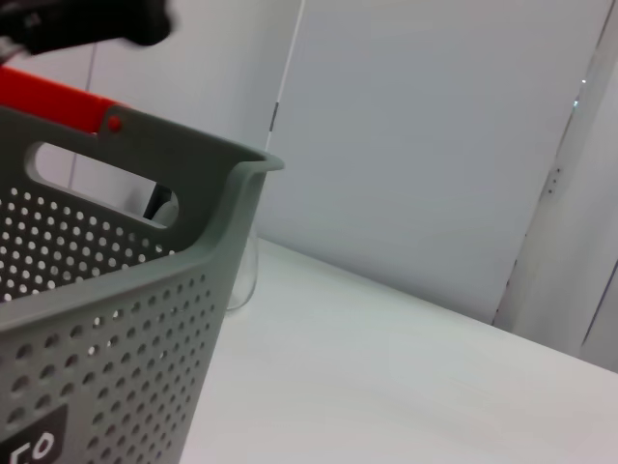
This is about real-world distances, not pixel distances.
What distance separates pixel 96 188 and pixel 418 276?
0.452m

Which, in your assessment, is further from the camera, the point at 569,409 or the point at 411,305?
the point at 411,305

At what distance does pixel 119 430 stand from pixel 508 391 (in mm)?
447

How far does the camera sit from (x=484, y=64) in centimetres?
76.0

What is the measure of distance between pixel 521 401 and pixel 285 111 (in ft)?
1.619

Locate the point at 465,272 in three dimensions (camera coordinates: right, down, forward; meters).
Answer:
(0.222, 0.050, 0.804)

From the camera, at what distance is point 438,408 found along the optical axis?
50.0 centimetres

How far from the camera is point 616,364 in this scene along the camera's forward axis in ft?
4.836

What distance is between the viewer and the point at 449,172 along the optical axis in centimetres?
79.0

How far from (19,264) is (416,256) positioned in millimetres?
553

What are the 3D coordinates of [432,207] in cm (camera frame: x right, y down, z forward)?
(17.6, -3.8, 80.3)

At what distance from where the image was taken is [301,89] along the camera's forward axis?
32.63 inches

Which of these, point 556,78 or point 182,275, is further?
point 556,78

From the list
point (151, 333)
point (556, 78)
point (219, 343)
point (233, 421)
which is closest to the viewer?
point (151, 333)

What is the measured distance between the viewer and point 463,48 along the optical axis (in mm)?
764

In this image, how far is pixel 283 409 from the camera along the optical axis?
431 mm

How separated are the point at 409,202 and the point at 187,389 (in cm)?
57.5

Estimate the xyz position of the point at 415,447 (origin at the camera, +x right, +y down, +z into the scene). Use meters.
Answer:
(0.082, 0.154, 0.431)

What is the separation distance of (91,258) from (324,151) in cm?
51.0

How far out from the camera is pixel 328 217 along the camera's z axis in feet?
2.779

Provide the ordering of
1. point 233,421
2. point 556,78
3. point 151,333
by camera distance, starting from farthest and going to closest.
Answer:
point 556,78 > point 233,421 > point 151,333

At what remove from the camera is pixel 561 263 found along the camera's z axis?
80.7 centimetres
